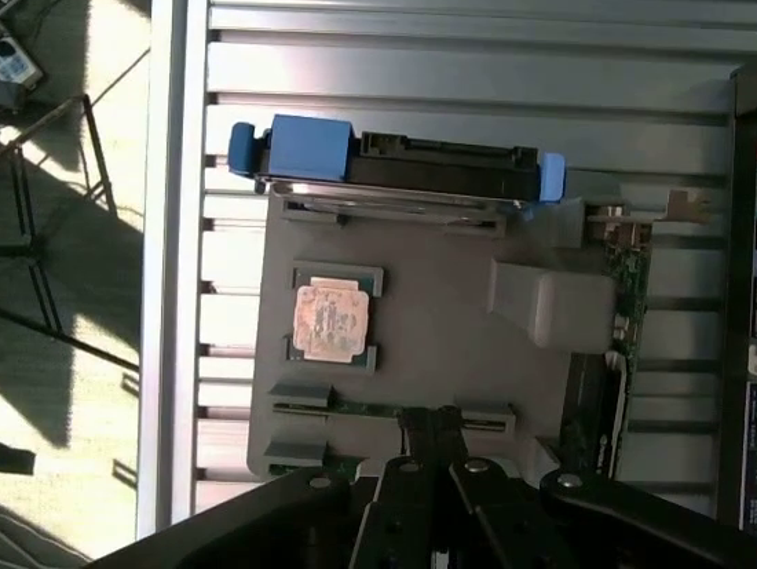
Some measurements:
### Considering only the hard drive and the CPU, is the CPU in the background or the foreground?
Options: the background | the foreground
the background

### After a horizontal flip (left swapped with right), which half of the image would the expansion card at <631, 306> be in, left or right?
Options: right | left
left

### If someone at the camera is told to take the leftmost of the two, which do they pick, the expansion card at <631, 306> or the hard drive?
Options: the expansion card | the hard drive
the hard drive

### If a depth map placed the hard drive at the distance where the CPU really is, would the mapped distance for the hard drive be too low or too high?
Options: too low | too high
too high

